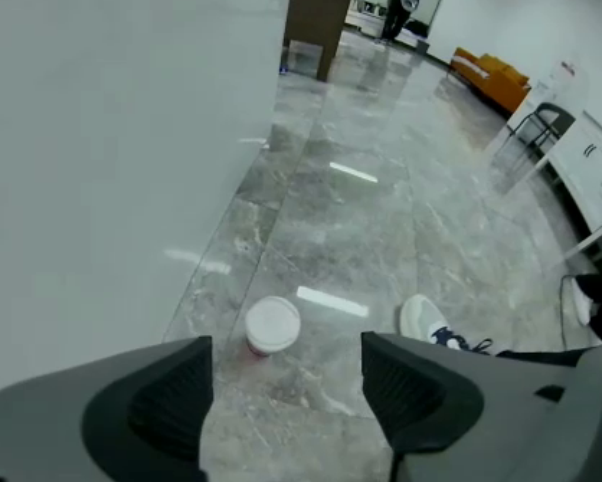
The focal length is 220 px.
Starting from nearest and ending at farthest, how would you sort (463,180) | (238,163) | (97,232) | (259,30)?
(97,232) → (259,30) → (238,163) → (463,180)

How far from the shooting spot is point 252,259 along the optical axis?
1.540 ft

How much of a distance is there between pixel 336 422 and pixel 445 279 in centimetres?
46.1

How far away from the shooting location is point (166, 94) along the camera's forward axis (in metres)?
0.18

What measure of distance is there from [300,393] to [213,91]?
1.738ft

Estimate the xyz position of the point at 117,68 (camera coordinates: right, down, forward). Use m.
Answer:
(-0.143, -0.136, 0.108)

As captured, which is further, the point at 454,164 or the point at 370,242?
the point at 454,164

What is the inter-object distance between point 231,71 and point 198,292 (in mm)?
417

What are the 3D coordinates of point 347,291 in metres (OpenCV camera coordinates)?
(0.105, 0.113, 0.479)

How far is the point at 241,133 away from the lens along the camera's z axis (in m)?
0.45

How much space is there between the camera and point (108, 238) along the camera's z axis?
17.0 cm

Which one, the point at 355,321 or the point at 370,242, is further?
the point at 370,242

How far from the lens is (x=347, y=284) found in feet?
1.60

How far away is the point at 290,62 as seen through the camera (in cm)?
118.8

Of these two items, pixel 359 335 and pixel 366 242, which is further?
pixel 366 242

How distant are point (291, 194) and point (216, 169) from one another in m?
0.24

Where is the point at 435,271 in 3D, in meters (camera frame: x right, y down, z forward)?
(0.378, 0.087, 0.563)

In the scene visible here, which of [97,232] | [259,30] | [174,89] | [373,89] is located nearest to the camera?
[97,232]

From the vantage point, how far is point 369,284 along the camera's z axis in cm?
50.0

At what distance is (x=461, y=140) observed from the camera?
114.0 centimetres

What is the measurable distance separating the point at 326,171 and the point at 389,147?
0.38 meters

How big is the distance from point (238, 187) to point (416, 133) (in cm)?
97.5

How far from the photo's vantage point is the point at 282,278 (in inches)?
18.22
